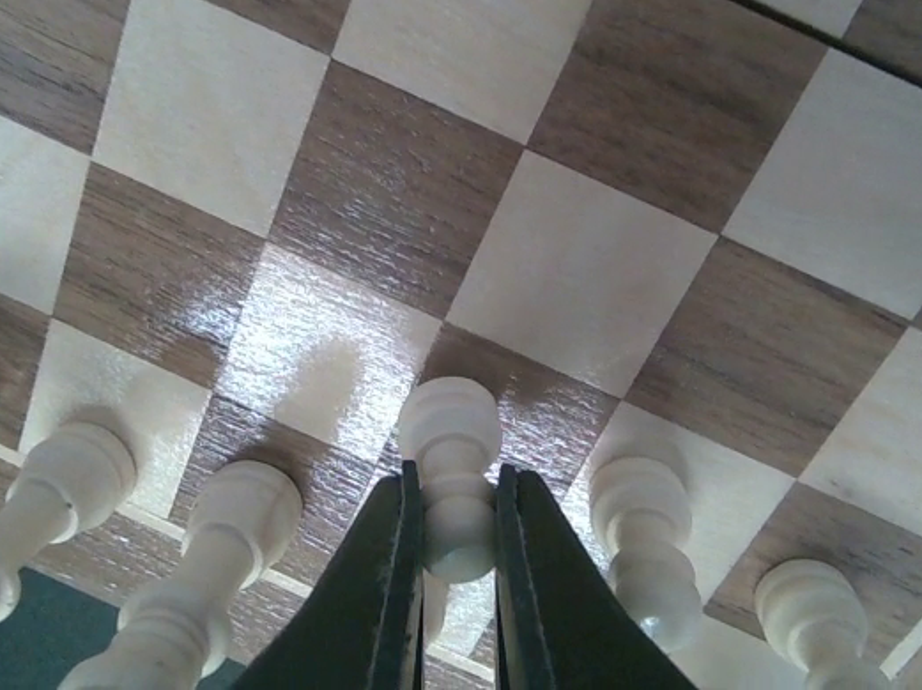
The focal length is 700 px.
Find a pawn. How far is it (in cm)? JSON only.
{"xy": [811, 614], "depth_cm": 10.5}
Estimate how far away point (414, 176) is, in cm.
10.2
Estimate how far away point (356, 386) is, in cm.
11.4
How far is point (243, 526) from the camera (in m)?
0.109
